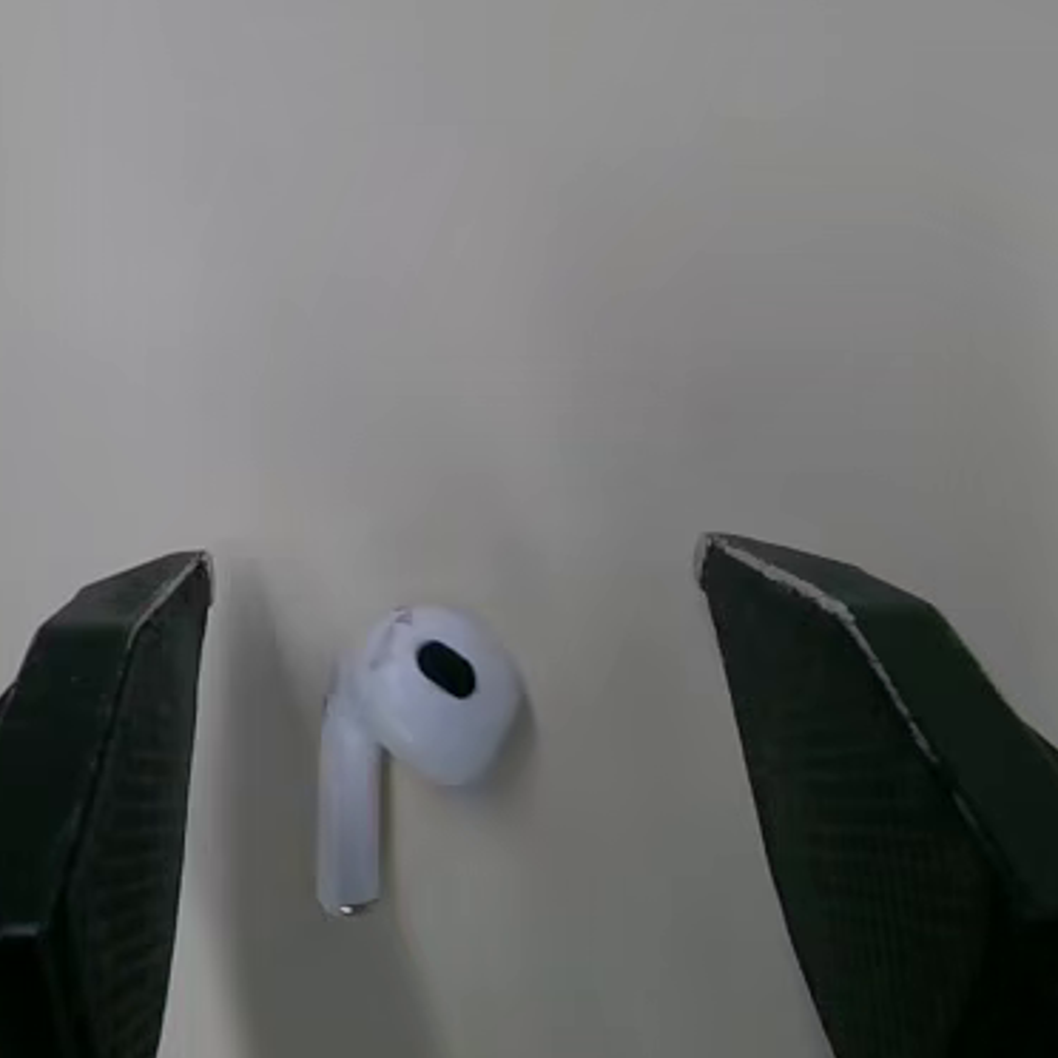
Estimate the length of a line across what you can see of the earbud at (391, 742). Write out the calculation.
Physical size ≈ 2.5 cm
Edge pixels: (318, 828), (488, 632)
Size in pixels = √((488 - 318)² + (828 - 632)²) = 259 px
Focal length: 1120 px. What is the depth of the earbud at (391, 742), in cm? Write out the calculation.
Depth = focal length · physical size / size in pixels = 1120 · 2.5 / 259 = 10.8 cm
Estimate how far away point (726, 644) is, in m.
0.098
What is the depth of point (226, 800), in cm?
11.2
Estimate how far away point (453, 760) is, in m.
0.104
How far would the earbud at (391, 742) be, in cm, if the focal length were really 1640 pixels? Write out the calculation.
Depth = focal length · physical size / size in pixels = 1640 · 2.5 / 259 = 15.8 cm
